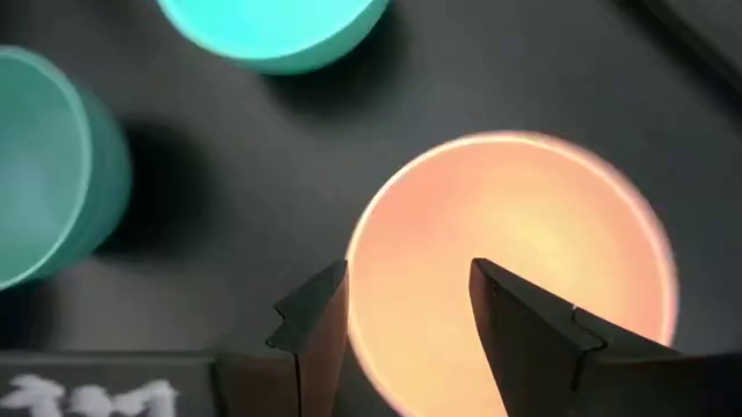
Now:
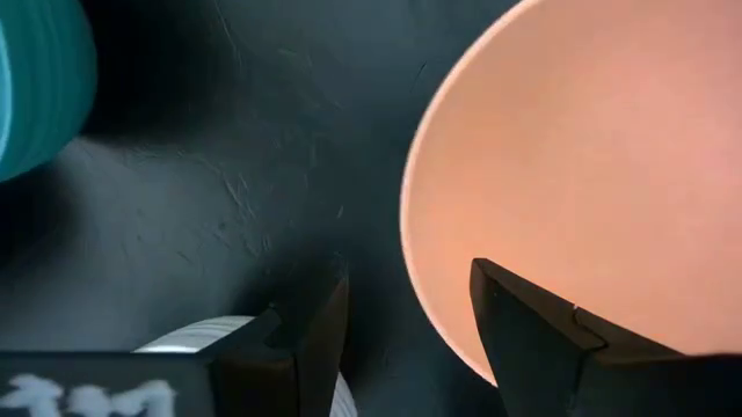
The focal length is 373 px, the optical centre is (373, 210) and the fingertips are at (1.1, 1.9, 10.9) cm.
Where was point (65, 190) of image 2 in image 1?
[58, 302]
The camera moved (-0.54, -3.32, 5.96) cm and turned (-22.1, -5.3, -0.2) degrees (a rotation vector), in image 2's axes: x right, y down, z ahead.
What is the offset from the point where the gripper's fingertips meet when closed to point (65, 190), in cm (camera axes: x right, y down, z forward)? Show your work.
In image 1: (58, 302)
Lens distortion: small
Without the rotation = (58, 302) rotated by (22.1, 5.3, 0.2) degrees = (118, 154)
Parallax in x = 118 - 65 = 53 px
Pixels from centre = 118 - 373 = -255 px
Depth = (focal length * move right - pixels from centre * move ahead) / parallax = (373 * (-0.54) - (-255) * 5.96) / 53 = (-201.42 - (-1519.8)) / 53 = 1318.38 / 53 = 24.9 cm
Right of the camera ~ -20.9 cm
Down from the camera ~ -1.3 cm
From the fingertips = (right, down, depth) - fingertips = (-20.9, -1.3, 24.9) - (1.1, 1.9, 10.9) = (-22.0, -3.2, 14.0) cm
Would closing now pinch that exact spot? no
